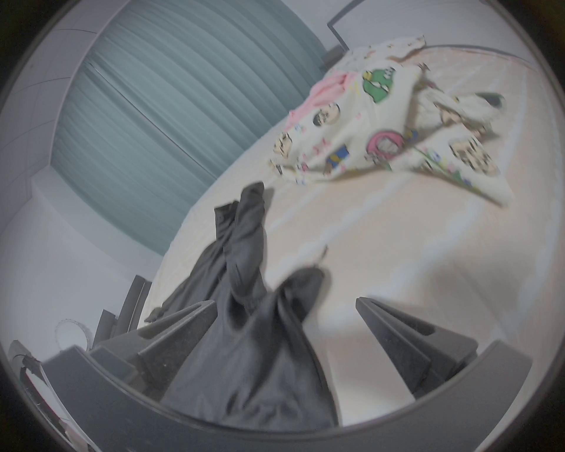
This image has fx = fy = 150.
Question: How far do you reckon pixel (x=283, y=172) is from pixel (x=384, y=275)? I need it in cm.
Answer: 24.3 centimetres

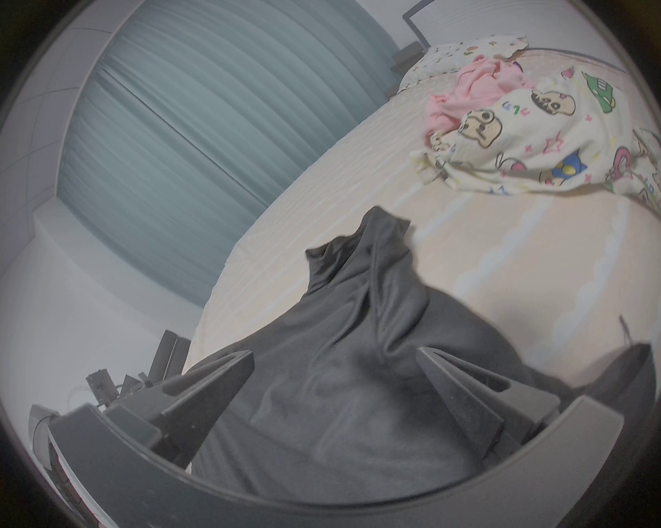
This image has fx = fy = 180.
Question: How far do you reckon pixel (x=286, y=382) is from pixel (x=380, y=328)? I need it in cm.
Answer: 13.0 centimetres

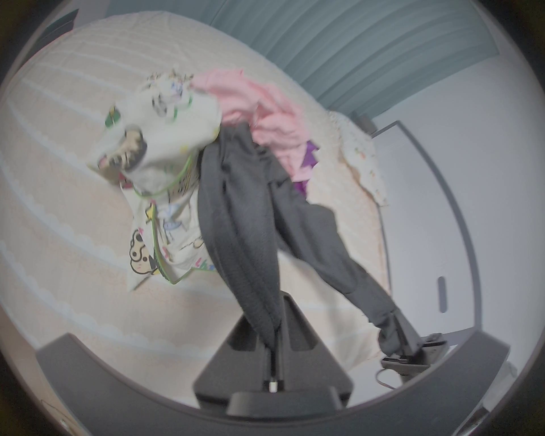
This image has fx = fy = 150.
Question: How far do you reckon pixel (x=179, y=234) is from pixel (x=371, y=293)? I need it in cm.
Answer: 23.4 centimetres

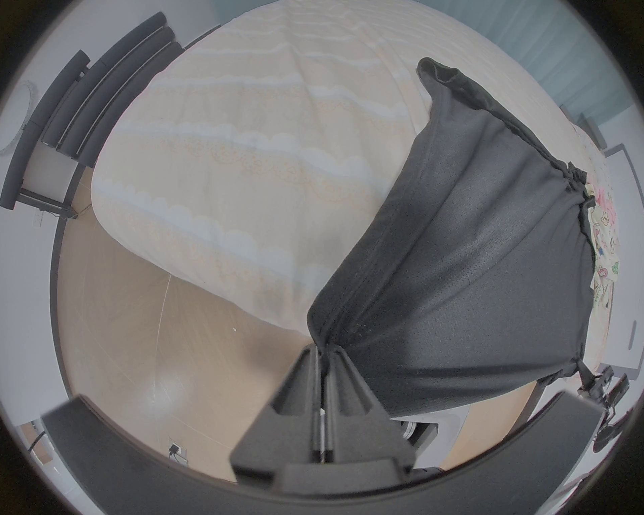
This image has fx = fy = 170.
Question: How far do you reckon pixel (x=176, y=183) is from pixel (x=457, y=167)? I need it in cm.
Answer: 22.3 centimetres

